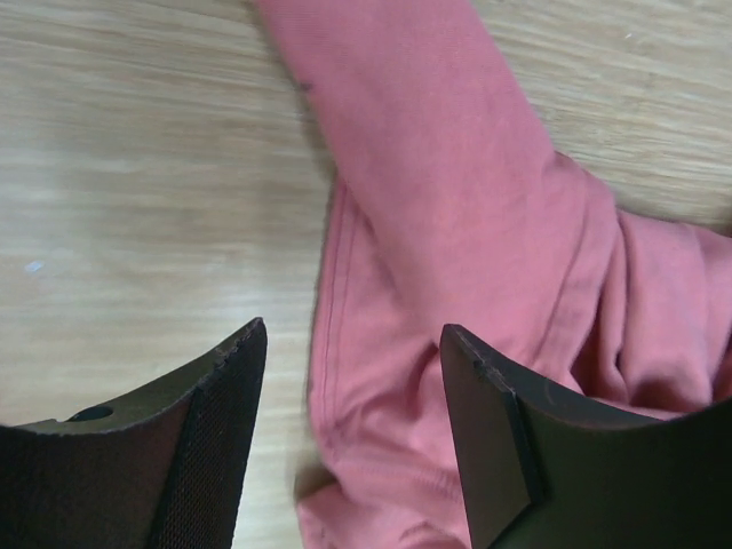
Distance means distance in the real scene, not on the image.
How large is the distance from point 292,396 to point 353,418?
0.03 metres

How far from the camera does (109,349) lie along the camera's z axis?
0.598ft

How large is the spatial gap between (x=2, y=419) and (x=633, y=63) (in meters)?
0.31

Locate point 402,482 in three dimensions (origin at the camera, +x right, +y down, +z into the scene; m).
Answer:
(0.018, 0.105, 0.228)

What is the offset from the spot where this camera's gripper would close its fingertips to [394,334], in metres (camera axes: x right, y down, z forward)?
(0.016, 0.009, 0.065)

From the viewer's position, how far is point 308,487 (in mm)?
241

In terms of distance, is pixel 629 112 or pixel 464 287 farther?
pixel 629 112

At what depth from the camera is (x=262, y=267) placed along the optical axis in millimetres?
188

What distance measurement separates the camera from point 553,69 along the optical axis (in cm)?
19.3

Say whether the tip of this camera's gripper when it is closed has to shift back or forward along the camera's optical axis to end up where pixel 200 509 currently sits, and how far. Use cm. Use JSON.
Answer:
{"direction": "back", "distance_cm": 6.2}

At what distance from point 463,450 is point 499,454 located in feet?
0.10

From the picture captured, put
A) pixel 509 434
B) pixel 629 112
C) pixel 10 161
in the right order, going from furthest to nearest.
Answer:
pixel 629 112, pixel 10 161, pixel 509 434

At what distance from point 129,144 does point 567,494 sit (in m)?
0.17

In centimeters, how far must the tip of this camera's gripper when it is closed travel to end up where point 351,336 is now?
5.8

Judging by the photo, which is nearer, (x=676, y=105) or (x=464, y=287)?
(x=464, y=287)

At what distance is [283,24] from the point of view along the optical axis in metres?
0.15

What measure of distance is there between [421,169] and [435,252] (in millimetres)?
32

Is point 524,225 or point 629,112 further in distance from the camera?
point 629,112

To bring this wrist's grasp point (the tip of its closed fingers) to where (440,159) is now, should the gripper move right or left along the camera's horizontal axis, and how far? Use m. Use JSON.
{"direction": "right", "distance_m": 0.030}

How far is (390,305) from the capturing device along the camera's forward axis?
20.9 centimetres

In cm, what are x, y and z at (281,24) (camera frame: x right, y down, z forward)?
(-2.8, -8.4, 14.9)

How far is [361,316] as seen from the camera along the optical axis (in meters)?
0.20

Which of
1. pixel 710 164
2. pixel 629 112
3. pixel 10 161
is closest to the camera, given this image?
pixel 10 161

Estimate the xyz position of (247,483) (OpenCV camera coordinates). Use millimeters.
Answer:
(-61, 105, 228)

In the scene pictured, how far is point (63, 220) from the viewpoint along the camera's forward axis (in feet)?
0.53

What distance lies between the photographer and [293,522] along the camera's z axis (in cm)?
24.7

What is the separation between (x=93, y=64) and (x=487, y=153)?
0.455ft
